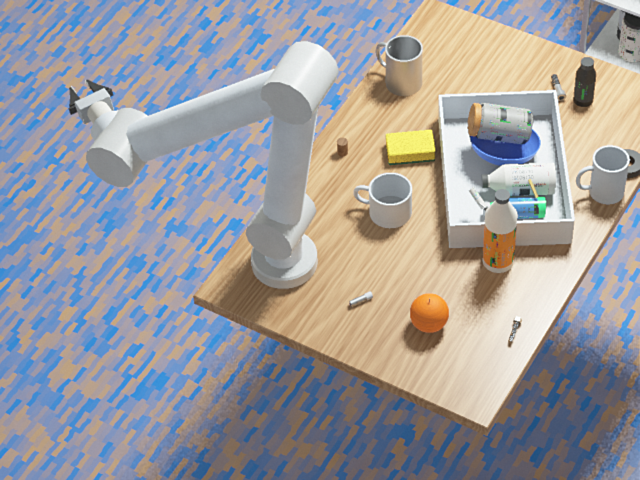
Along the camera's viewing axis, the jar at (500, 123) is 3.8 metres out.
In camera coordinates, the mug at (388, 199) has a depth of 3.8 metres.
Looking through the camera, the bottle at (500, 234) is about 3.6 metres away.
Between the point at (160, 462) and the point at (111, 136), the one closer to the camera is the point at (111, 136).
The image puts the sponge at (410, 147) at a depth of 3.9 metres.
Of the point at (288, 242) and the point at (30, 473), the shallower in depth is the point at (288, 242).
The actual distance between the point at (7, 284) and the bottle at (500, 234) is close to 1.7 metres.
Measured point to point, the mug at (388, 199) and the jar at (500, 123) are 0.3 metres apart.
